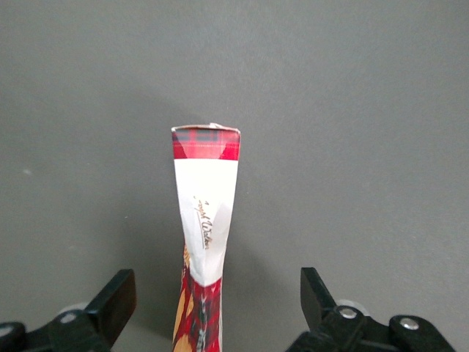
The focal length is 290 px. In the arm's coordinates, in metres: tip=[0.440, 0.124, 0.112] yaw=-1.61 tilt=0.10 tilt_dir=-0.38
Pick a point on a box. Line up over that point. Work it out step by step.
Box: pixel (203, 241)
Where the gripper would land: (215, 266)
Gap right in the picture: about -0.008 m
Gap up in the picture: about 0.016 m
Picture right, in the arm's axes = (cos(yaw), sin(yaw)) = (cos(-1.61), sin(-1.61)) = (-0.039, -0.999)
Picture up, in the arm's axes = (-sin(yaw), cos(yaw)) = (0.999, -0.039)
Move = gap right * picture right + gap up * picture up = -0.008 * (-0.039, -0.999) + 0.016 * (0.999, -0.039) = (0.016, 0.007) m
New position = tip + move = (0.440, 0.124) + (0.016, 0.007) = (0.456, 0.131) m
Distance to move = sqrt(0.016^2 + 0.007^2) = 0.017 m
Already lined up (within 0.02 m)? 0.017 < 0.02, so yes
